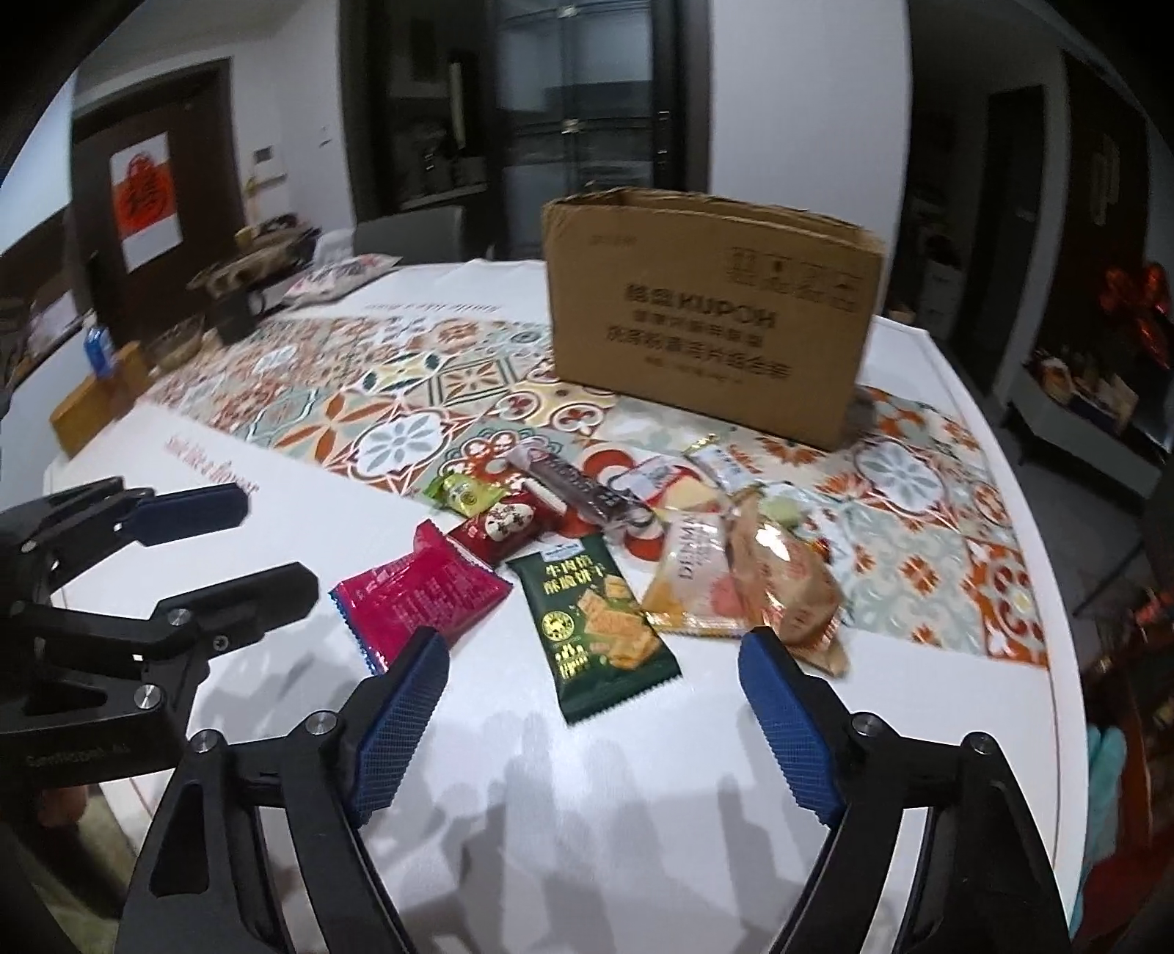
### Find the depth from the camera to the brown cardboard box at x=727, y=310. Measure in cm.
Somewhere near 26.1 centimeters.

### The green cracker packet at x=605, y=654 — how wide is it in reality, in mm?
Just about 46 millimeters.

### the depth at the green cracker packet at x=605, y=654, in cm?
Somewhere near 18.3 centimeters.

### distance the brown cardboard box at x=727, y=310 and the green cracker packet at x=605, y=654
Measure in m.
About 0.218 meters, straight-line.

